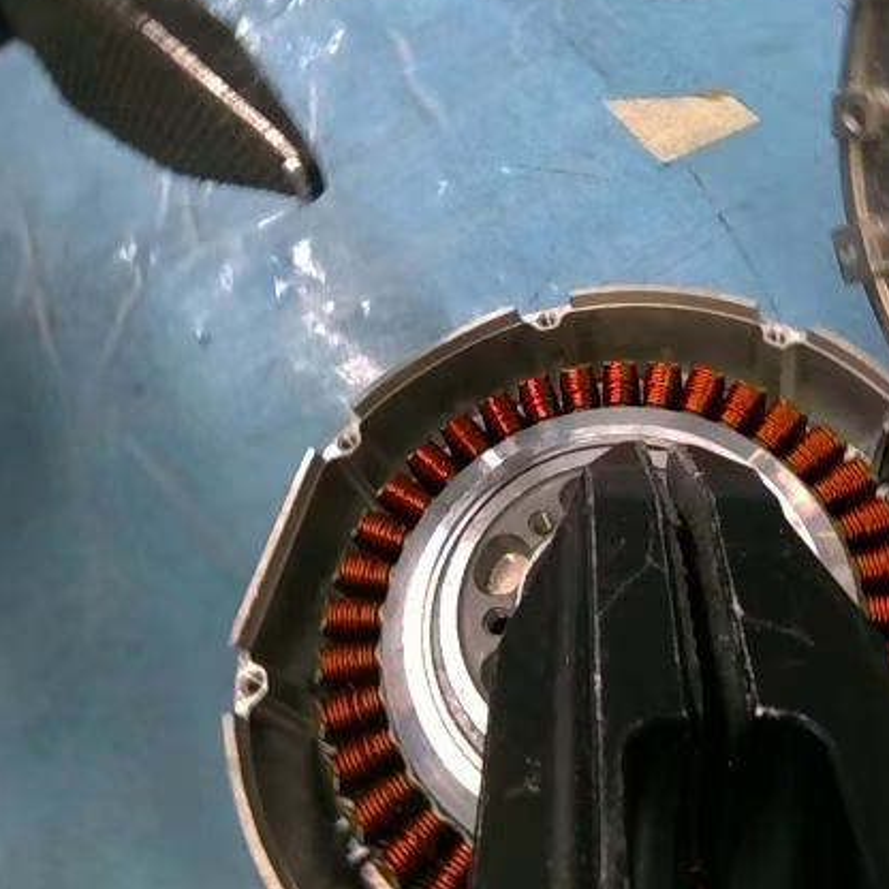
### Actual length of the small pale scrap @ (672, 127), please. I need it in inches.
It comes to about 1.1 in.

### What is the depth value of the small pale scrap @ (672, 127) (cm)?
I'd estimate 19.0 cm.

